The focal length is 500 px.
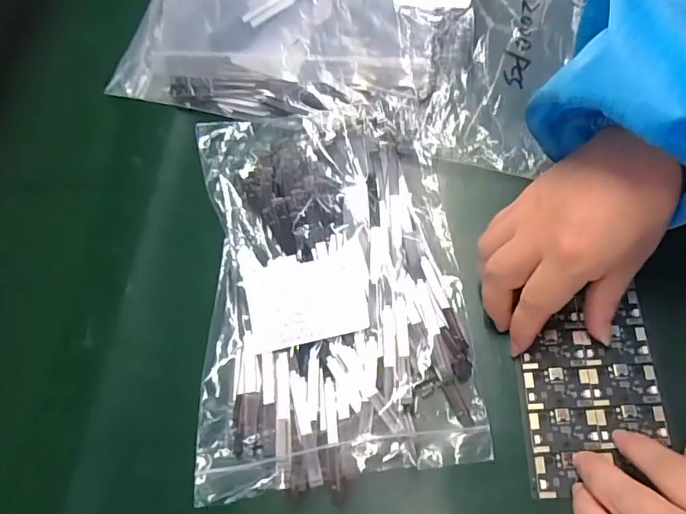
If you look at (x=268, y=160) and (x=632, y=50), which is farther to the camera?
(x=268, y=160)

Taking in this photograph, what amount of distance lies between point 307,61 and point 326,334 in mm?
195

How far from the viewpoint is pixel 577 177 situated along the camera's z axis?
0.244 meters

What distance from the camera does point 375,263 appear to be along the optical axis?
0.312 meters

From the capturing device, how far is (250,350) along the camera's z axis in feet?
1.005

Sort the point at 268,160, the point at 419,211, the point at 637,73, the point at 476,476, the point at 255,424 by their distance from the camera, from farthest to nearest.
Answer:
1. the point at 268,160
2. the point at 419,211
3. the point at 255,424
4. the point at 476,476
5. the point at 637,73

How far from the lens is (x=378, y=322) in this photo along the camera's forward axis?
0.293m

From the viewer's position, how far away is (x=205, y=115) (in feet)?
1.278

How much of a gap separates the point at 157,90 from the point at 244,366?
0.224 metres

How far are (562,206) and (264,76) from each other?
9.43 inches

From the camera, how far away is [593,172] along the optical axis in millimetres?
239

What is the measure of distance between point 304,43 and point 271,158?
0.087 m

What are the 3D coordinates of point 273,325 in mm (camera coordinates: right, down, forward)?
(-40, 41, 308)

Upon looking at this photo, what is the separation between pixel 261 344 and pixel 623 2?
0.257 meters

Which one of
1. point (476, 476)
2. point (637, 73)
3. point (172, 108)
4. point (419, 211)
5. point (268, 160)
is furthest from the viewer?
point (172, 108)

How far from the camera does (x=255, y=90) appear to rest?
383mm

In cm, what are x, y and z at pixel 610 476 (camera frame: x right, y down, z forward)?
(12.6, 10.4, 21.7)

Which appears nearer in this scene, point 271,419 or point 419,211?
point 271,419

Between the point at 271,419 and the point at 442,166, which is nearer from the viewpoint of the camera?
the point at 271,419

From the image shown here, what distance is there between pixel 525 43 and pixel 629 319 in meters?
0.194

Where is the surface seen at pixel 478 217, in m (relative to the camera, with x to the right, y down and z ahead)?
(0.089, -0.026, 0.320)

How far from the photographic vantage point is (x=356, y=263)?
312 mm

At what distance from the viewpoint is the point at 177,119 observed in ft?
1.283
